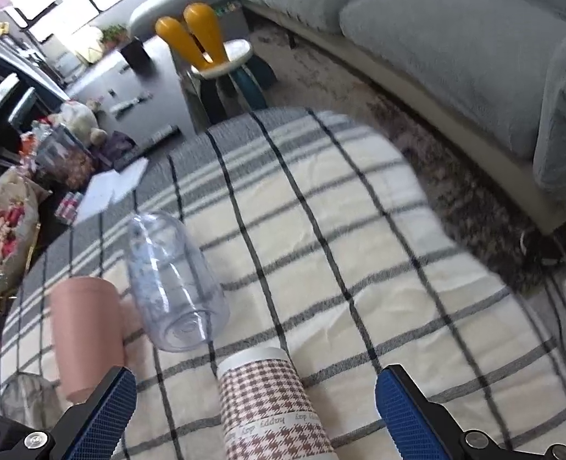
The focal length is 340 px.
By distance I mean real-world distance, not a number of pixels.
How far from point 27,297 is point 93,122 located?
59.0 centimetres

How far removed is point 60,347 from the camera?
0.240 m

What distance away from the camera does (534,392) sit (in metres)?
0.165

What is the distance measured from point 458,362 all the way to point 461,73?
568 mm

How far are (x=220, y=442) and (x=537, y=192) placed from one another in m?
0.639

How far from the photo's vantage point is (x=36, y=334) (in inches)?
13.47

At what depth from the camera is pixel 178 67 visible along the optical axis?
0.945m

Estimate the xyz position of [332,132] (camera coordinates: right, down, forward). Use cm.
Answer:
(5.5, -10.8, 35.8)

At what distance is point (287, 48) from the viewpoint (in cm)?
161.9

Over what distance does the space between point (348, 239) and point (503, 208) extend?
712 millimetres

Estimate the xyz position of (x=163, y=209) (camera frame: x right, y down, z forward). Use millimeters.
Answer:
(-138, -26, 377)

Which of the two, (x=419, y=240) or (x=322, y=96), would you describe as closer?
(x=419, y=240)

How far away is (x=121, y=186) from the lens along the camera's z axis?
60.5 centimetres

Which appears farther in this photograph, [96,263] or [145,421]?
[96,263]

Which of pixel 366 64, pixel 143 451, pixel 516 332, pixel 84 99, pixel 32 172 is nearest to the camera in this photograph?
pixel 516 332

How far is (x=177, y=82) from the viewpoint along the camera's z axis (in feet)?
2.742

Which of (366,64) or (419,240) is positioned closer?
(419,240)

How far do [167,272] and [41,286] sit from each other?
30.2cm

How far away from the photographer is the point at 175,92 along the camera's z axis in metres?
0.794

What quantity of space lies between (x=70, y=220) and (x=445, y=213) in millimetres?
884

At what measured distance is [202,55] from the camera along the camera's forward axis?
1129 mm

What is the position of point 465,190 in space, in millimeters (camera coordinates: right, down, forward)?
(494, -120, 824)

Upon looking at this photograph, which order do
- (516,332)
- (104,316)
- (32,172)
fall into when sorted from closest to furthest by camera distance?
(516,332) < (104,316) < (32,172)
